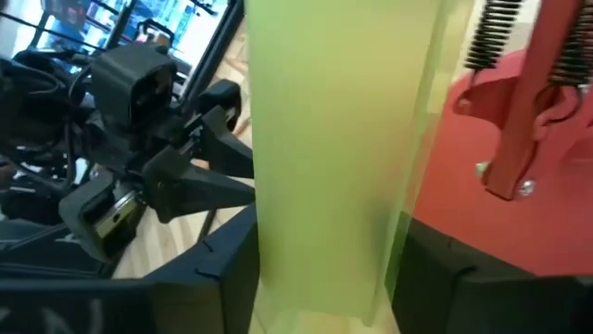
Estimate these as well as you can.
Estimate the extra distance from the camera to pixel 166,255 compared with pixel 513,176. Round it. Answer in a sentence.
The range offset of pixel 166,255 beyond pixel 513,176 is 16 in.
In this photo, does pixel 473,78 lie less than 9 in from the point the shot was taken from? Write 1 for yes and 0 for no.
1
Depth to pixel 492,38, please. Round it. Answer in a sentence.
The photo places pixel 492,38 at a depth of 4 in.
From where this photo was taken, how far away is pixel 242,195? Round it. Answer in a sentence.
The depth of pixel 242,195 is 9 in.
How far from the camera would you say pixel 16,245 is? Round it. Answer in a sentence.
The distance between the camera and pixel 16,245 comes out to 24 in.
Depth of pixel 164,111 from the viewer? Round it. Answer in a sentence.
Pixel 164,111 is at a depth of 10 in.
